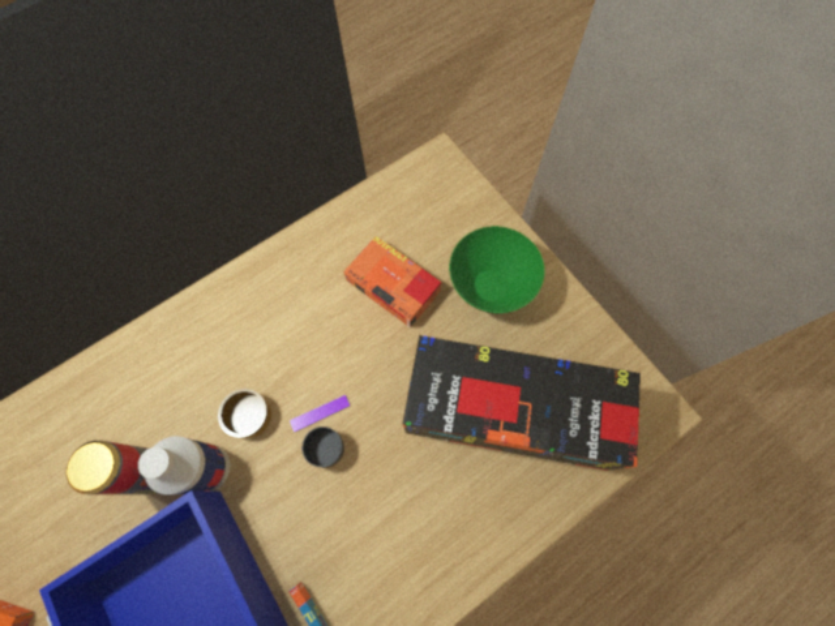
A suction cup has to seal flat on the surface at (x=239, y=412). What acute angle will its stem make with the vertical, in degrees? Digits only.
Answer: 0
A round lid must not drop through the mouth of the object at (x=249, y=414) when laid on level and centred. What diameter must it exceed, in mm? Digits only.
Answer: 53
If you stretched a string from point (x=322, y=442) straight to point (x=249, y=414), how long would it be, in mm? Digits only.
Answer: 102
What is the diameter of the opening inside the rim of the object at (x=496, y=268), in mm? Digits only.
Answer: 120
